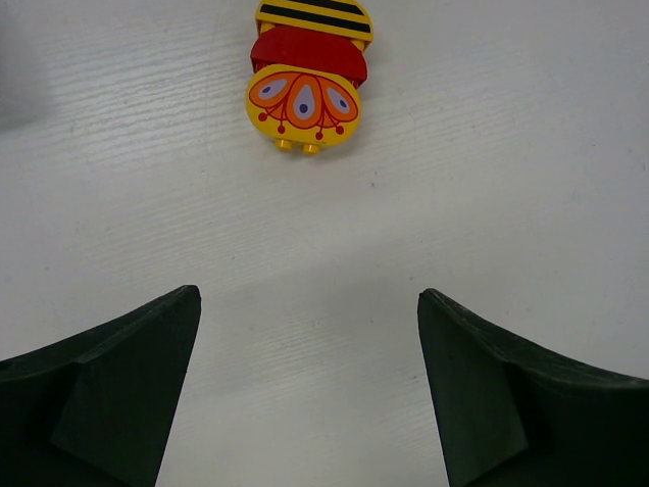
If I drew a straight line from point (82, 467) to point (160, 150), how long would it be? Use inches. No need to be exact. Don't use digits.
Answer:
eight inches
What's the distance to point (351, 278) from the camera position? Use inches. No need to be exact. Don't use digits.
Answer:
ten inches
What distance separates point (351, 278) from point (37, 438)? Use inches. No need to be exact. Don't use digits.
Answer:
eight inches
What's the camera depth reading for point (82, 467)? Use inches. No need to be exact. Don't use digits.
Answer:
three inches
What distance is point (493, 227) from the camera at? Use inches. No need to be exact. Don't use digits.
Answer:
eleven inches
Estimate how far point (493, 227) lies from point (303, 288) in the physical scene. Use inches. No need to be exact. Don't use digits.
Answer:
five inches
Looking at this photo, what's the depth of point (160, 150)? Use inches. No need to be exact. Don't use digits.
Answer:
nine inches
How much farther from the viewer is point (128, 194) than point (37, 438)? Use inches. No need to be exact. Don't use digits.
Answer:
seven inches
